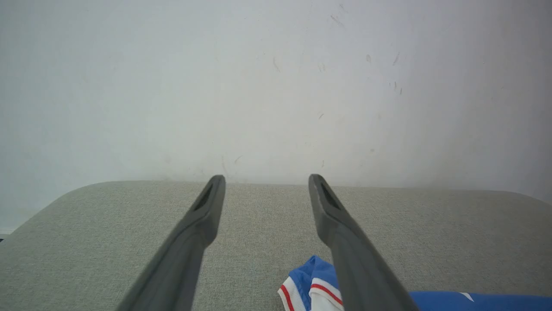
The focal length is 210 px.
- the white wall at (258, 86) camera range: 49 centimeters
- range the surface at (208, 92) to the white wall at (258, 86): 12 centimeters
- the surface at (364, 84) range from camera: 50 centimeters
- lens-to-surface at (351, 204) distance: 39 centimeters
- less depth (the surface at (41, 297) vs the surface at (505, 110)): the surface at (41, 297)
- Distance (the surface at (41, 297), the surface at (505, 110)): 95 centimeters
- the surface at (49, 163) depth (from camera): 55 centimeters
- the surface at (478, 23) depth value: 45 centimeters
